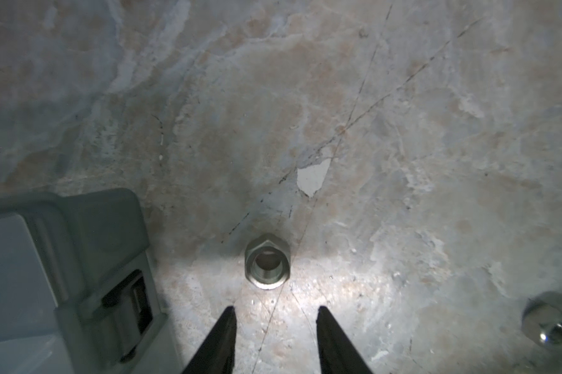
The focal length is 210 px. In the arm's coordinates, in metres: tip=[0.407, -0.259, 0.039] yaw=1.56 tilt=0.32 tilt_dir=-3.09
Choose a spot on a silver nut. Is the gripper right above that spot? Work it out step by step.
Silver nut: pixel (266, 251)
Spot straight below the gripper: (275, 285)
Gap right in the image ≈ -0.004 m
Gap up in the image ≈ 0.019 m
Image right, in the arm's axes = (cos(yaw), sin(yaw)) = (cos(1.56), sin(1.56)) = (0.011, 1.000)
Image up, in the arm's axes = (-sin(yaw), cos(yaw)) = (-1.000, 0.011)
Move = gap right × image right + gap up × image up = -0.004 × (0.011, 1.000) + 0.019 × (-1.000, 0.011) = (-0.019, -0.004) m
New position = tip + move = (0.407, -0.259) + (-0.019, -0.004) = (0.388, -0.263) m
Length of the move = √((-0.019)² + (-0.004)²) = 0.019 m
Lined up (within 0.02 m)? 0.019 < 0.02, so yes
